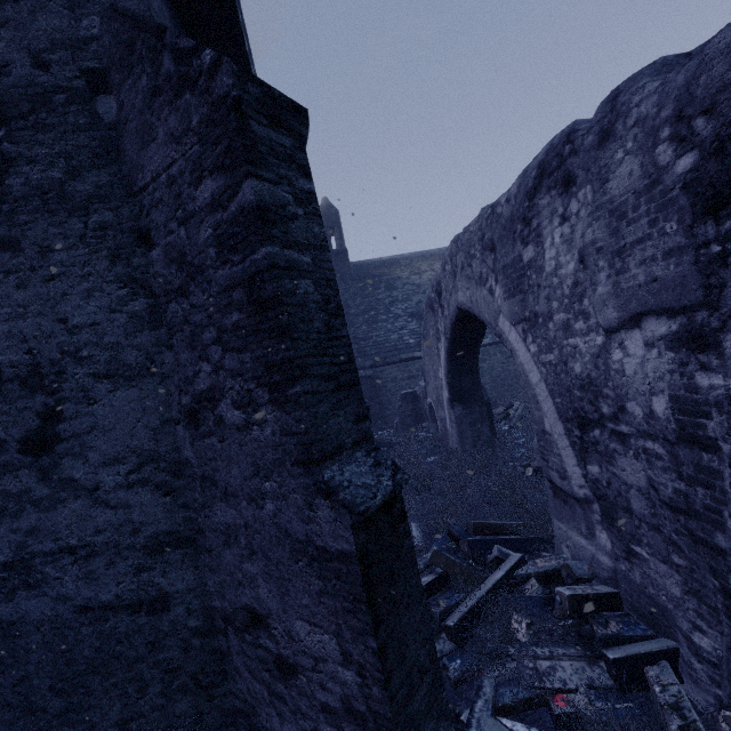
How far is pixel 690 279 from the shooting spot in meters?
2.12

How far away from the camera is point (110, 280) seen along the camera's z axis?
3.06 meters

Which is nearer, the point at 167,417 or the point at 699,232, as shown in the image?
the point at 699,232

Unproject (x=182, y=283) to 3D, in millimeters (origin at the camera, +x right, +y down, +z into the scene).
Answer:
(-1434, -639, 2859)

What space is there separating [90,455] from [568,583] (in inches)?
184

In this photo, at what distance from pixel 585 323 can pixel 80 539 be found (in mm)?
4635

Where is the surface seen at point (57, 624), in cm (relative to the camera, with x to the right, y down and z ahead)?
(-254, 214, 302)

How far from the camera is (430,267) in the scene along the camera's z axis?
69.4 feet

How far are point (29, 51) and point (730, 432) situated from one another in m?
5.76

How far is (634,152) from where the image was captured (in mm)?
2381

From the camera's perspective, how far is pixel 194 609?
10.2 feet

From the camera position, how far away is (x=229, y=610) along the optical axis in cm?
297

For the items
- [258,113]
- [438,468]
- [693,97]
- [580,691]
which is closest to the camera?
[693,97]

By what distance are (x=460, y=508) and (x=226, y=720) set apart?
417cm

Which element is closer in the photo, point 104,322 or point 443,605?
point 104,322

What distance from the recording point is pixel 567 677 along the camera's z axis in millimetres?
3025

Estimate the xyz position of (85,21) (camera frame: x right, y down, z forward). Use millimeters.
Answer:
(-2344, -2878, 3055)

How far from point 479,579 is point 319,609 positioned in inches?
100

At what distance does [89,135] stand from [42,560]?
11.6 ft

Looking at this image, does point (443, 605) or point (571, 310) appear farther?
point (443, 605)

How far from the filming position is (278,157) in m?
2.52

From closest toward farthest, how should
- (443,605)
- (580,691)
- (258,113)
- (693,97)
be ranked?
(693,97), (258,113), (580,691), (443,605)

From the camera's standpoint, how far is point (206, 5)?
12.9ft
